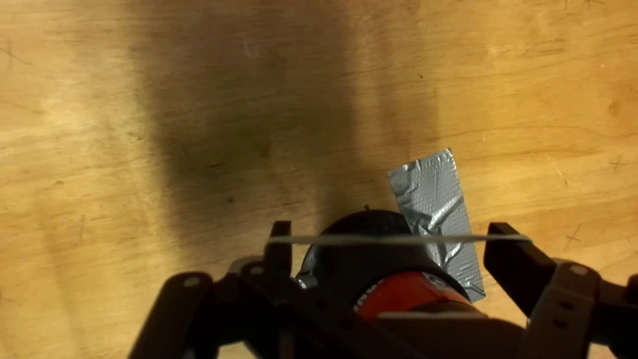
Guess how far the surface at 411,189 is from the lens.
The surface at 411,189 sits about 0.261m away.

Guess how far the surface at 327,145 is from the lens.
The surface at 327,145 sits about 0.244m away.

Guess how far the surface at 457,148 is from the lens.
The surface at 457,148 sits about 0.260m away.

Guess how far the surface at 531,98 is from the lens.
The surface at 531,98 sits about 0.260m away.

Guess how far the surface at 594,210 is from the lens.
The surface at 594,210 sits about 0.292m away.

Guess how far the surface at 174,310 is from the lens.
The surface at 174,310 sits about 0.094m away.

